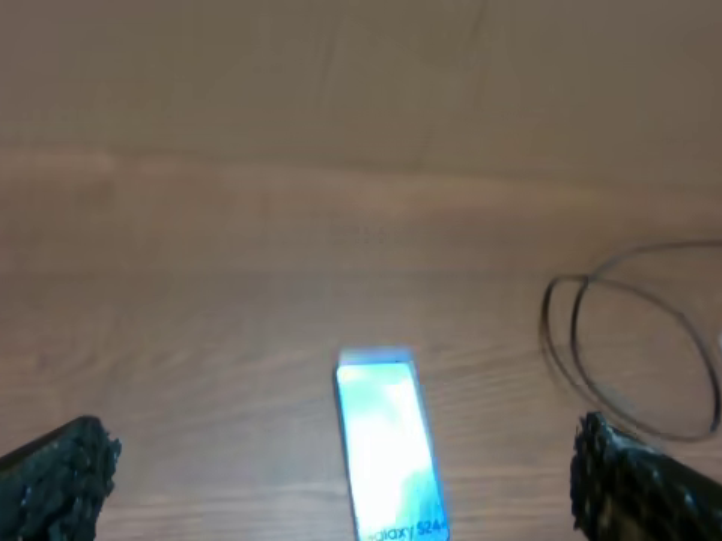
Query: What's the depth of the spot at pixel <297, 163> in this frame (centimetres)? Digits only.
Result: 60.9
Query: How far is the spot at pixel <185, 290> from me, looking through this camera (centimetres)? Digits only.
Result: 47.0
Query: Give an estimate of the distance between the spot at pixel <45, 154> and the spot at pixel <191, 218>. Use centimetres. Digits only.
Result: 18.1
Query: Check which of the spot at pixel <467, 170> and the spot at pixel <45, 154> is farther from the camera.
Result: spot at pixel <467, 170>
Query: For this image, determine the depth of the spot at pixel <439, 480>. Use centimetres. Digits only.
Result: 42.2
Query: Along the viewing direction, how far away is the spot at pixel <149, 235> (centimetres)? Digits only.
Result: 49.7
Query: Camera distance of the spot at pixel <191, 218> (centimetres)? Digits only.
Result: 52.2
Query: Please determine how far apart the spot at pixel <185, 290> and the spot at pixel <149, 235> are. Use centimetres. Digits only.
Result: 7.8
